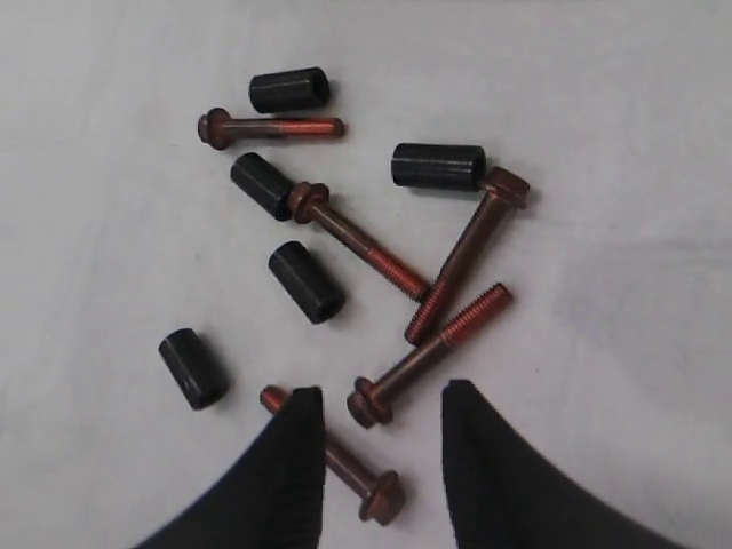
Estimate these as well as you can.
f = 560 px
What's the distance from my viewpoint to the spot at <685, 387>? 6.9 inches, roughly.
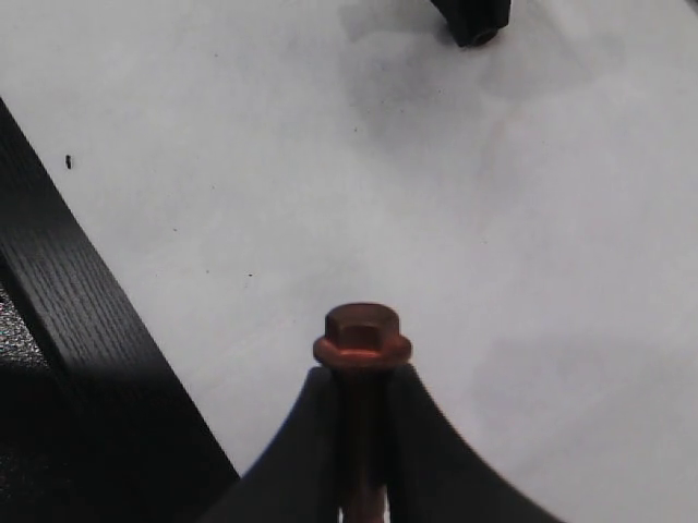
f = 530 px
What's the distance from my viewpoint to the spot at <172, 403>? 11.3 inches, roughly.
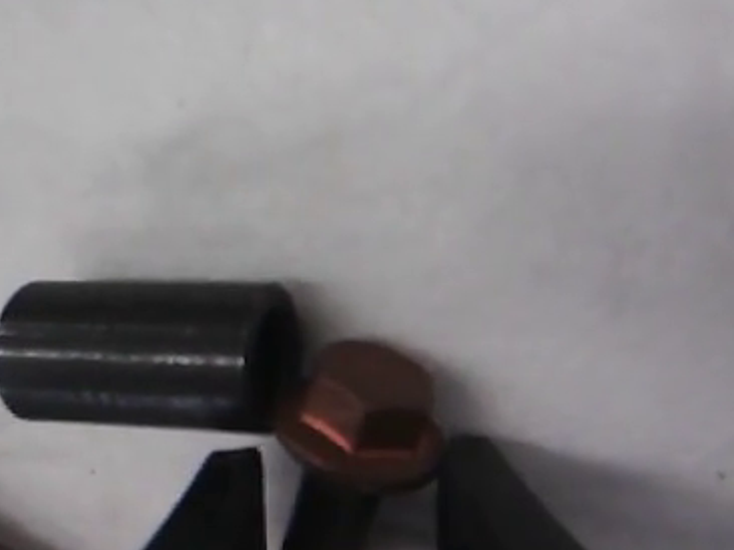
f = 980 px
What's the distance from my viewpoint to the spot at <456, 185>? 4.5 inches, roughly.
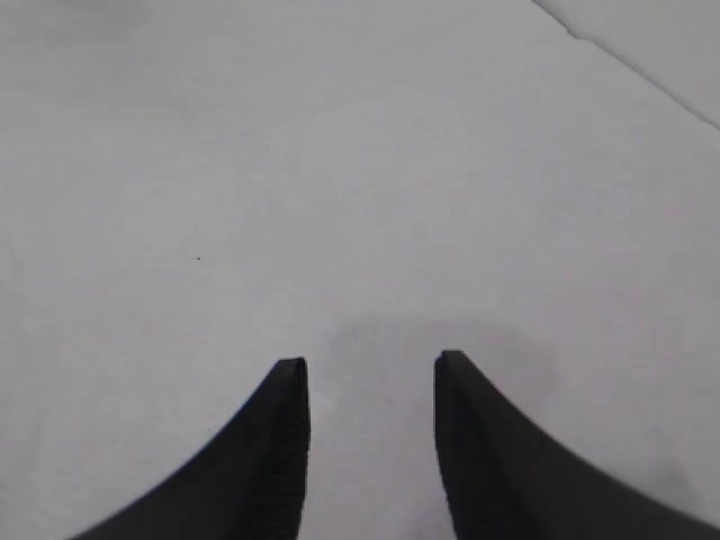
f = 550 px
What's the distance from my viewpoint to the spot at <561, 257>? 10.5 inches, roughly.
